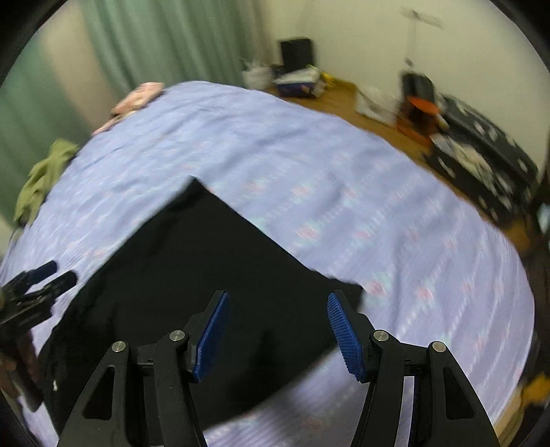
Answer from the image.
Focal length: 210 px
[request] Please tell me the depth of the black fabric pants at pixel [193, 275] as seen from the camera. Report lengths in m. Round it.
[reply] Seen from the camera, the black fabric pants at pixel [193, 275] lies at a depth of 0.22m.
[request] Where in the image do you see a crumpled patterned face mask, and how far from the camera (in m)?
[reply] I'd need a view that shows the crumpled patterned face mask, and this one doesn't.
